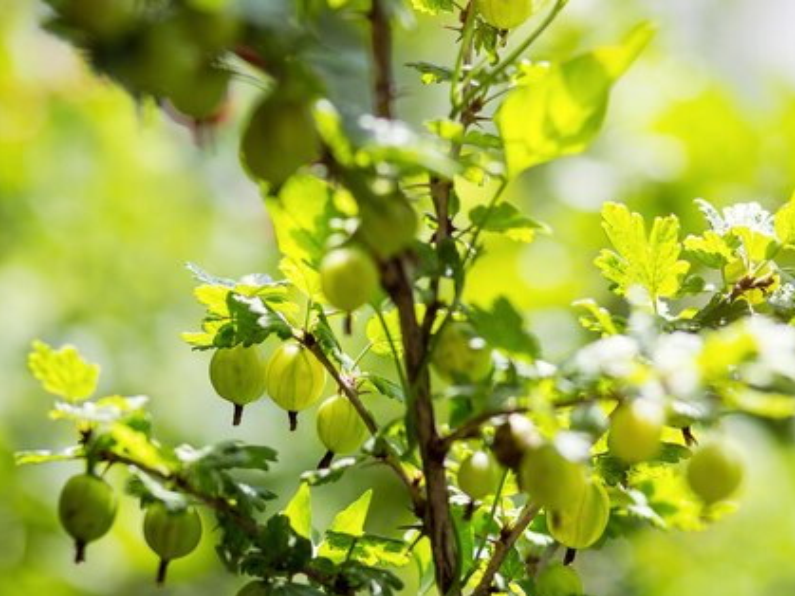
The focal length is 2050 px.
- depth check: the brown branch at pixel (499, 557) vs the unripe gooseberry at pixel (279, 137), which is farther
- That's the brown branch.
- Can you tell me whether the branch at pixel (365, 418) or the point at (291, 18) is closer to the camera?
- Closer: the point at (291, 18)
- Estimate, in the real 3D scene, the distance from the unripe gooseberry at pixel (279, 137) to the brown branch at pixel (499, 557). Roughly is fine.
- Just about 14 cm.
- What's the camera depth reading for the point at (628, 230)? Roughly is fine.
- It's 53 cm away.
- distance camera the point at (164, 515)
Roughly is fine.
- About 48 cm from the camera.
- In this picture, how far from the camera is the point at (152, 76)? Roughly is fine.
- Maybe 43 cm.
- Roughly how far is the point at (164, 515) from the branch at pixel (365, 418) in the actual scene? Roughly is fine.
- Estimated: 8 cm.
